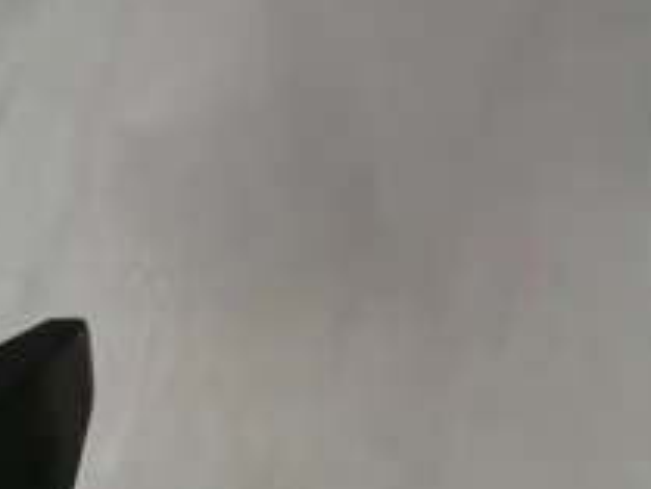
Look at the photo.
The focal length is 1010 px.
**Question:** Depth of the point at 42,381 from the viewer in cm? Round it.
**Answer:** Approximately 9 centimetres.

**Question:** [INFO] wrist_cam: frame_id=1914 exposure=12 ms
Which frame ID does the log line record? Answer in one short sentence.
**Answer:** The log line records frame ID 1914.

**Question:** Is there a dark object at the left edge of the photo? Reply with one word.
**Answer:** Yes

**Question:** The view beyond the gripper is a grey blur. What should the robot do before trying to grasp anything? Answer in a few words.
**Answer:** Get a clearer view first.

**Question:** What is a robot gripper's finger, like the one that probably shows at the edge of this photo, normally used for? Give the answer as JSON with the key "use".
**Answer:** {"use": "gripping and holding objects"}

